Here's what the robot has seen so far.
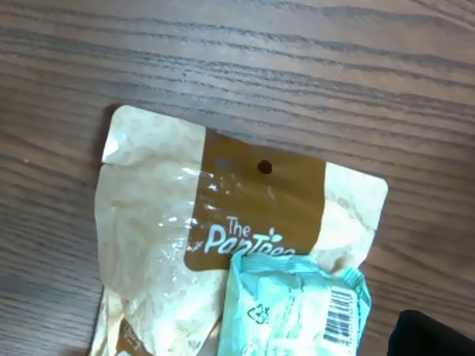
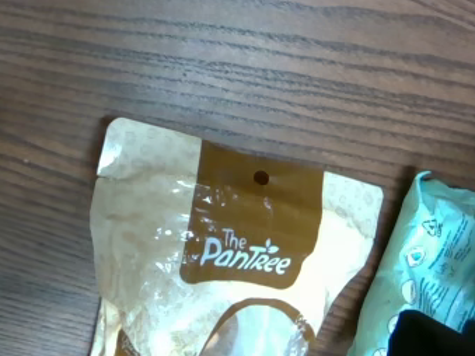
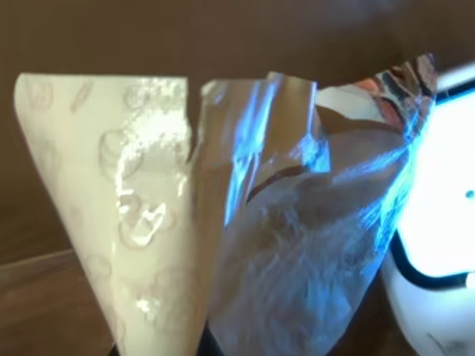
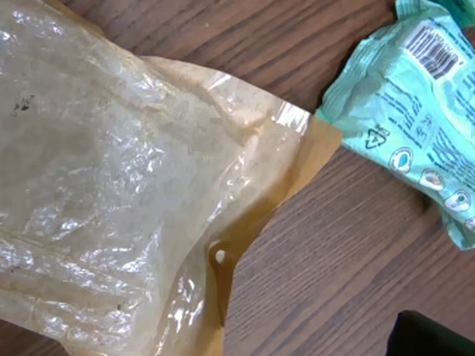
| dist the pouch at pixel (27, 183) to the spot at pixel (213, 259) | 99 millimeters |
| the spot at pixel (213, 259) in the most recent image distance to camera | 218 millimeters |
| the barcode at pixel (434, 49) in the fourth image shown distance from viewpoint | 217 millimeters |
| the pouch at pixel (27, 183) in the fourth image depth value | 149 millimeters |
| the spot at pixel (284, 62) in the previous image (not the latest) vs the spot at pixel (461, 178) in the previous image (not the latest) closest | the spot at pixel (461, 178) in the previous image (not the latest) |
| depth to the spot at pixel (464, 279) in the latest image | 312 millimeters |
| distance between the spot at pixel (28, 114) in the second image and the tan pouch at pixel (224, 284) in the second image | 122 millimeters |
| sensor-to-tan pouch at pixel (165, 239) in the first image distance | 196 millimeters |
